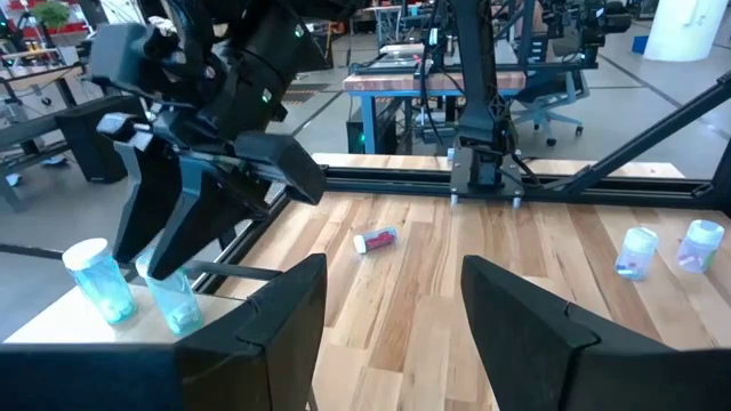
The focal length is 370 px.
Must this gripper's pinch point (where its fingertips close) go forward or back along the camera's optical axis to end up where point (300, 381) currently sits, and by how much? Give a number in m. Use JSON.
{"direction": "back", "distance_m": 0.032}

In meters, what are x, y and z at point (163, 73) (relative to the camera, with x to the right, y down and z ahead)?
(-0.119, -0.079, 0.214)

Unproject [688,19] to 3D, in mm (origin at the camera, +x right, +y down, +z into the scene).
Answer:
(3462, -2039, 3963)

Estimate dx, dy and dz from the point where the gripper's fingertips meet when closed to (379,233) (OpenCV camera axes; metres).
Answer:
(0.008, 0.019, 0.459)

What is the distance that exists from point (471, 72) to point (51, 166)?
4.052 m

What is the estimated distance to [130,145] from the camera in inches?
9.80

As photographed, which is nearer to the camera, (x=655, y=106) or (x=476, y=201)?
(x=476, y=201)

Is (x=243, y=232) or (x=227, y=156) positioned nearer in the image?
(x=227, y=156)

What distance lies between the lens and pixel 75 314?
289 mm

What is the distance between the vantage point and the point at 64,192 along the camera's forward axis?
2.828m

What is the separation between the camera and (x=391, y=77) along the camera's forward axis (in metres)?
1.630

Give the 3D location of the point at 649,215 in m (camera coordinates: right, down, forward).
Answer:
(0.447, 0.011, 0.582)

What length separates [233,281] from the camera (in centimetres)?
52.7

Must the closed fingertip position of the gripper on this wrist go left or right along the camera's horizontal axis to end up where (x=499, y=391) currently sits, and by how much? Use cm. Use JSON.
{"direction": "right", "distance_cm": 2.0}

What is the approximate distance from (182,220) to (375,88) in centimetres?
148.8

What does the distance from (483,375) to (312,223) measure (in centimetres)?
37.6

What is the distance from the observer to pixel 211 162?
23.7 centimetres

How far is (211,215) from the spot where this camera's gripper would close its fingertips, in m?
0.180

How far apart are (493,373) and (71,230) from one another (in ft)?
9.724

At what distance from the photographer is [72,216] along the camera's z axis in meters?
2.499

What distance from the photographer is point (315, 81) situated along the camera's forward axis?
16.658 ft

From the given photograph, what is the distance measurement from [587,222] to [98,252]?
0.626 metres

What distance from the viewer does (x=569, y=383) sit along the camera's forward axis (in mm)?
61

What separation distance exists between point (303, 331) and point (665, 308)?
0.508m

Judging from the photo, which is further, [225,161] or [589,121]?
[589,121]

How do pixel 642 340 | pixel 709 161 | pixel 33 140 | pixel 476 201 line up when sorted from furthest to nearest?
pixel 33 140, pixel 709 161, pixel 476 201, pixel 642 340

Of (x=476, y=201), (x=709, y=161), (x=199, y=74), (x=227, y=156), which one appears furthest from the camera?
(x=709, y=161)
